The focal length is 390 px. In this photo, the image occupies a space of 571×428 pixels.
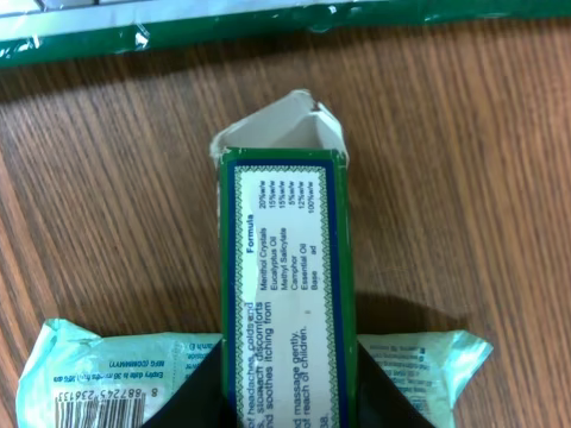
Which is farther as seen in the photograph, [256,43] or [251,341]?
[256,43]

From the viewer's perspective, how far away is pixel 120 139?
0.105 metres

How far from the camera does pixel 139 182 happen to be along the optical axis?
107 mm

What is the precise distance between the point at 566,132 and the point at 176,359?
0.436 ft

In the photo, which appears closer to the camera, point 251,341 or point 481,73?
point 251,341

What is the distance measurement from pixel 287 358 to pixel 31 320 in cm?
8.3

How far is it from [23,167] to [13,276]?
0.100 ft

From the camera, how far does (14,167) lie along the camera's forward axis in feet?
0.339

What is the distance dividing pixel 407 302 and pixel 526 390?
2.12 inches

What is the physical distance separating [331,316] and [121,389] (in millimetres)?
62

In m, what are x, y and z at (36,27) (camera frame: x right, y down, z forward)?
(-0.055, -0.041, 0.085)

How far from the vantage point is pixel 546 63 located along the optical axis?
4.49 inches

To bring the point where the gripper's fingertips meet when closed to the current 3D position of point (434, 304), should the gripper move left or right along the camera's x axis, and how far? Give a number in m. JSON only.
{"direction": "right", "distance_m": 0.046}

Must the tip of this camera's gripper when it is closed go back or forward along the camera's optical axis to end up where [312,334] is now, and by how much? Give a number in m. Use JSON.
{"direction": "back", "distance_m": 0.027}

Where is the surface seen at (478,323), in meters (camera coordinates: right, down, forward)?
(0.062, 0.035, 0.122)

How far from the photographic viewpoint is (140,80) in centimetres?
10.4

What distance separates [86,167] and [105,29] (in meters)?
0.037

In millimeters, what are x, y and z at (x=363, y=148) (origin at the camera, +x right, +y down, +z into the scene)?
(23, -19, 112)

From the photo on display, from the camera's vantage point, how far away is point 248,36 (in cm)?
9.7

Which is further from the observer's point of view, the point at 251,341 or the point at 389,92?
the point at 389,92

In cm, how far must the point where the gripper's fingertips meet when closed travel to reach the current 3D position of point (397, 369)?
3.0

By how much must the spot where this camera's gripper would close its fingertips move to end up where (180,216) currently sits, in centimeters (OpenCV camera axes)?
(-3.1, -3.4, 1.4)

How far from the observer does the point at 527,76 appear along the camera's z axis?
114 millimetres

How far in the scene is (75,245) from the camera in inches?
4.23

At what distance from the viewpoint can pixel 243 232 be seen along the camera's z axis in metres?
0.070
